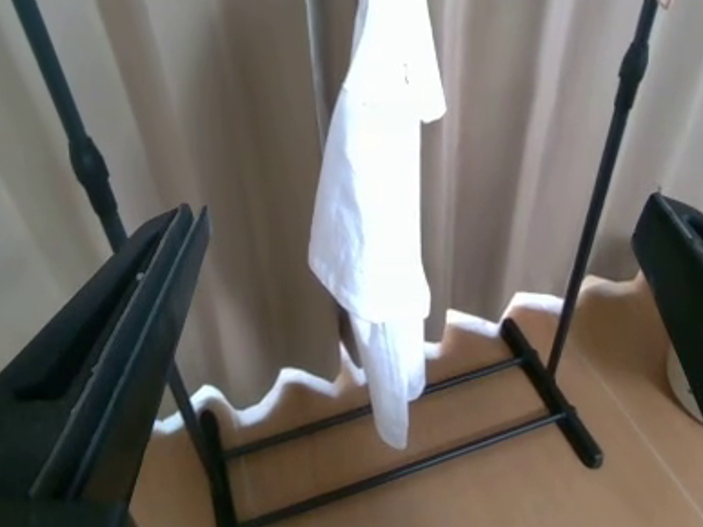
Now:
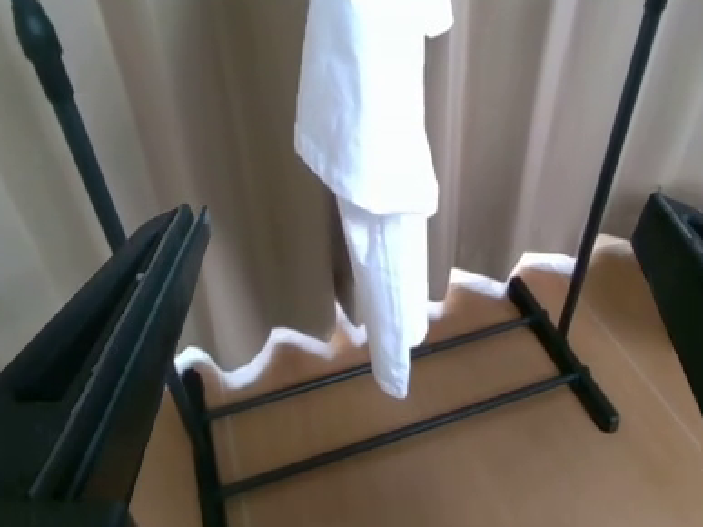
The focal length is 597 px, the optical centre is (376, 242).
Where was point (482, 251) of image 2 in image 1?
[476, 293]
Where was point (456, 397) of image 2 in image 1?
[453, 435]
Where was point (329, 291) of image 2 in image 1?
[334, 335]
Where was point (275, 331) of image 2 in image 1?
[283, 371]
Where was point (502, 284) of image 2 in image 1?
[495, 324]
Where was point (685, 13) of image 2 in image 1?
[659, 84]
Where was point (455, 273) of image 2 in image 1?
[451, 314]
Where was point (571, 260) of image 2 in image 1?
[559, 301]
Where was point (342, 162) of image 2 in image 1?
[349, 285]
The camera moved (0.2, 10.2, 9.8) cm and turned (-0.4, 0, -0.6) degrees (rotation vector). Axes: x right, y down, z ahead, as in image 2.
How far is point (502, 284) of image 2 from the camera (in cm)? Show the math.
Same point in image 1: (495, 324)
Lens distortion: small
With the camera's turn undone = (495, 324) rotated by (0.4, 0, 0.6) degrees = (494, 321)
Parallax in y = 321 - 284 = 37 px
Pixels from centre = 321 - 242 = 79 px
Depth = (focal length * move down - pixels from centre * move ahead) / parallax = (597 * 10.2 - 79 * 9.8) / 37 = (6089.4 - 774.2) / 37 = 5315.2 / 37 = 143.7 cm
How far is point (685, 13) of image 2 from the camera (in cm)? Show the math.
Same point in image 1: (659, 84)
Lens distortion: small
With the camera's turn undone = (659, 84) rotated by (0.4, 0, 0.6) degrees = (661, 83)
Parallax in y = 83 - 13 = 70 px
Pixels from centre = 83 - 242 = -159 px
Depth = (focal length * move down - pixels from centre * move ahead) / parallax = (597 * 10.2 - (-159) * 9.8) / 70 = (6089.4 - (-1558.2)) / 70 = 7647.6 / 70 = 109.3 cm
